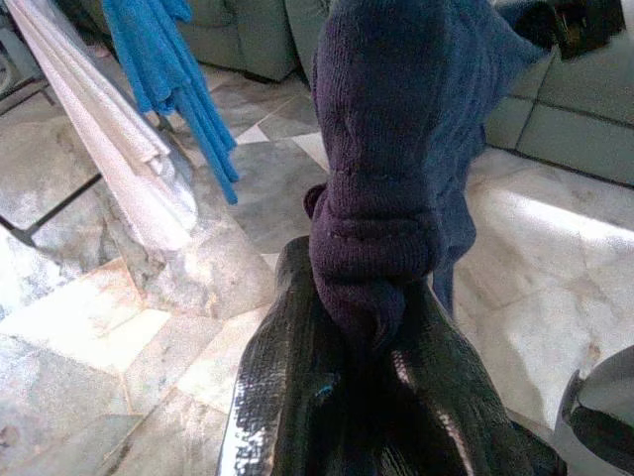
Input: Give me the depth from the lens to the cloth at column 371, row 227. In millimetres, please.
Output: 62 millimetres
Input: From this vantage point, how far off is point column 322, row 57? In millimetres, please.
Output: 63 millimetres
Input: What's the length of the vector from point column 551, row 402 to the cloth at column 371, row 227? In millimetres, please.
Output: 906 millimetres
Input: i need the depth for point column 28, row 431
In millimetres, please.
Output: 848 millimetres
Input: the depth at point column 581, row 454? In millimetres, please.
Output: 427 millimetres
